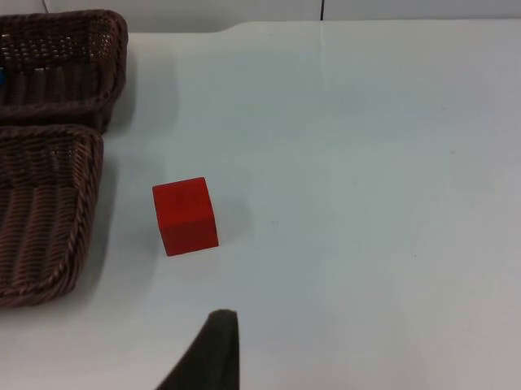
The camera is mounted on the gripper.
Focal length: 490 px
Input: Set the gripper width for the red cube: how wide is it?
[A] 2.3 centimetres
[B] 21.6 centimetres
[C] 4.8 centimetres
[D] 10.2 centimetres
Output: C
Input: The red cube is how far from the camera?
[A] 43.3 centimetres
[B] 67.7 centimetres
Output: A
